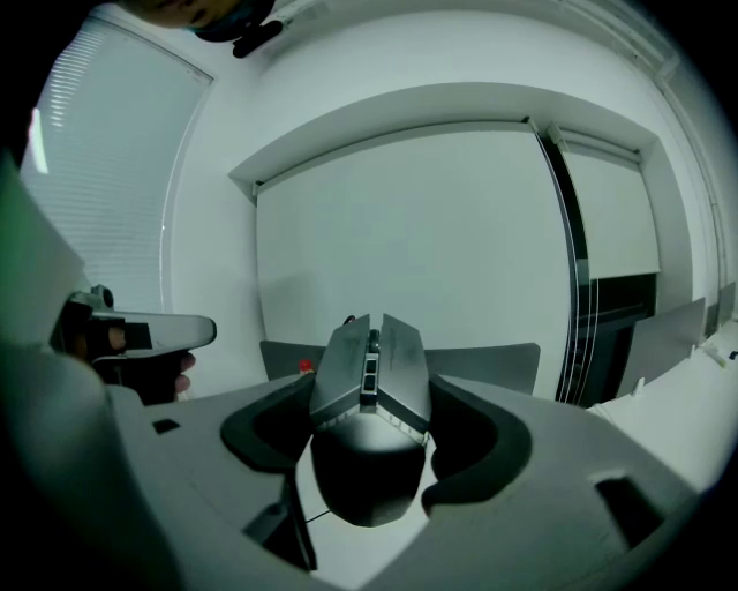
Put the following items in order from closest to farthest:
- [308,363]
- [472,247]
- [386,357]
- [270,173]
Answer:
[386,357]
[308,363]
[472,247]
[270,173]

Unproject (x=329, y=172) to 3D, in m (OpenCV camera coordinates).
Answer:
(-0.163, -0.463, 0.583)

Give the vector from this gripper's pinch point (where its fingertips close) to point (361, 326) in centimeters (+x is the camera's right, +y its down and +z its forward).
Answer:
(0.0, -2.9, 1.6)

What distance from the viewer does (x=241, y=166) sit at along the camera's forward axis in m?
0.566

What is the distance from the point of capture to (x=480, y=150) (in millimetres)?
422

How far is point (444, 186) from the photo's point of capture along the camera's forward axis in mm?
473

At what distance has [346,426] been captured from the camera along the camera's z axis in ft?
0.257

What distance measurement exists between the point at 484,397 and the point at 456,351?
1.007ft

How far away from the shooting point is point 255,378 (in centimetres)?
68.0

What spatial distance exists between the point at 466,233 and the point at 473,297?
7.53 inches

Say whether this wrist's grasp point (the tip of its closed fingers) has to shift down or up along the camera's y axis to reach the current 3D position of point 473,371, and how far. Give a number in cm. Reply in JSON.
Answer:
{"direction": "down", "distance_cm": 11.5}

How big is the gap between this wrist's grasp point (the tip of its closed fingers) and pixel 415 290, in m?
0.447

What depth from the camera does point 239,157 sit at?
0.552 metres

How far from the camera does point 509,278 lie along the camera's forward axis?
0.439 m

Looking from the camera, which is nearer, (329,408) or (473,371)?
(329,408)

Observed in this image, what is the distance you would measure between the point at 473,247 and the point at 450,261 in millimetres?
82

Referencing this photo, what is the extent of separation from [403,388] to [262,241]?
858 millimetres

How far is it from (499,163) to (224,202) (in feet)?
3.572

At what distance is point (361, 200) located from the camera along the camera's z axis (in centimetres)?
55.5

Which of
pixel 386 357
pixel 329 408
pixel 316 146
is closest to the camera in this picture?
pixel 329 408

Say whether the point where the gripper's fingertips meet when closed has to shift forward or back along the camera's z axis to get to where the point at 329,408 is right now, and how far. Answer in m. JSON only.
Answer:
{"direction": "back", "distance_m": 0.027}

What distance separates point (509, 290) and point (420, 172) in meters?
0.463

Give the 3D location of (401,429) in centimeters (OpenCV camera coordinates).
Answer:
(1.6, 7.2, 7.6)

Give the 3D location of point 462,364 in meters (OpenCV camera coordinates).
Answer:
(0.193, 0.152, 0.327)

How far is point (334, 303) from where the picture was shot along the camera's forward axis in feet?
2.008

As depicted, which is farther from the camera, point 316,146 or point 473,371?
point 316,146

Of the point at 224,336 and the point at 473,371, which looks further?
the point at 224,336
